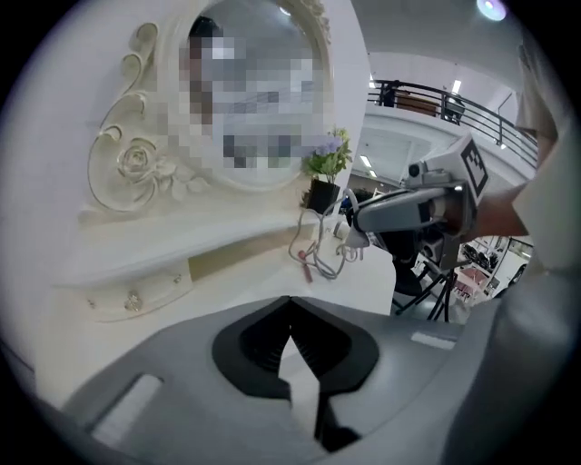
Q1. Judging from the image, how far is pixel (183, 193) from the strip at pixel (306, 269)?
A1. approx. 317 mm

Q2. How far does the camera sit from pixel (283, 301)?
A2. approx. 101 mm

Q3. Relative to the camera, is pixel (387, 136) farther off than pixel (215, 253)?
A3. yes

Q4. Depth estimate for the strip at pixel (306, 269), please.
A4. approx. 335 mm

